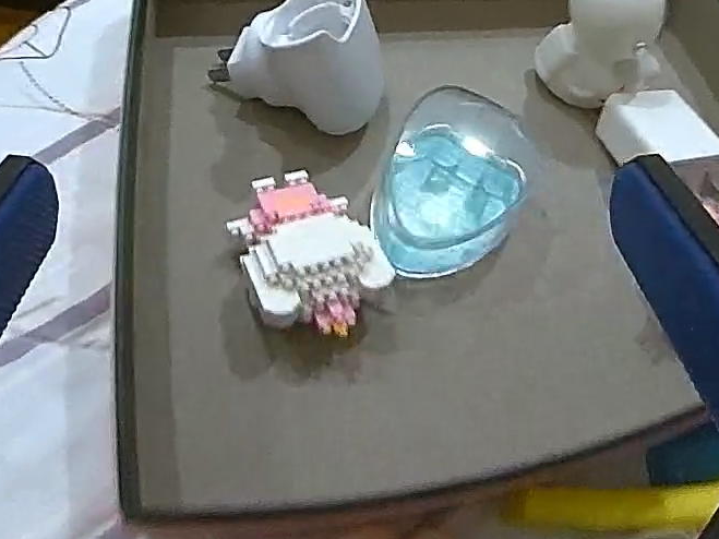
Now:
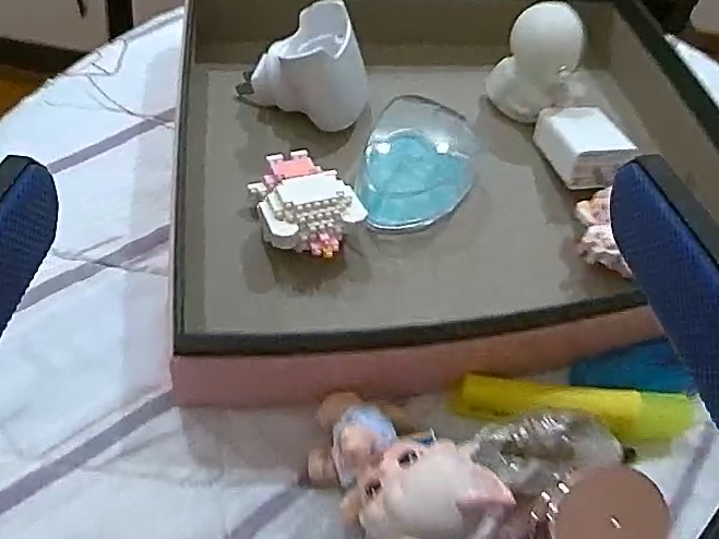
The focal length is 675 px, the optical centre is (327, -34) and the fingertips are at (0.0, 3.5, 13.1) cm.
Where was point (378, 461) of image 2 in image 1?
out of view
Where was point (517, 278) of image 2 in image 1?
[589, 339]
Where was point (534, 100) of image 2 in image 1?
[598, 83]
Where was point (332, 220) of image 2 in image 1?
[346, 286]
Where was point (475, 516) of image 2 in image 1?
out of view
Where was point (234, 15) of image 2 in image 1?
out of view
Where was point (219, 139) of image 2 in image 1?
[187, 148]
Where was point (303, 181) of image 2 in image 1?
[305, 227]
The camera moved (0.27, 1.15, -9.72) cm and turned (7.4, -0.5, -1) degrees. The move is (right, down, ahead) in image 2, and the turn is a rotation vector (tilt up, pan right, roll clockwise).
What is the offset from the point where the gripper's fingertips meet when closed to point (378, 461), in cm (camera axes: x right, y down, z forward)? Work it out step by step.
In image 1: out of view, so can't triangulate
Estimated depth ≈ 17.0 cm
Right of the camera ≈ 1.6 cm
Down from the camera ≈ 15.6 cm
Offset = (right, down, depth) - fingertips = (1.6, 15.6, 17.0) - (0.0, 3.5, 13.1) = (1.6, 12.1, 3.9) cm
Would the fingertips close on that exact spot? no
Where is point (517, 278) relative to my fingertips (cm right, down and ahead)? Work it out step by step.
In image 1: (589, 339)
Lens distortion: too large to triangulate
Estimated depth ≈ 27.5 cm
Right of the camera ≈ 8.7 cm
Down from the camera ≈ 14.2 cm
Offset = (right, down, depth) - fingertips = (8.7, 14.2, 27.5) - (0.0, 3.5, 13.1) = (8.7, 10.7, 14.4) cm
Would the fingertips close on that exact spot? no
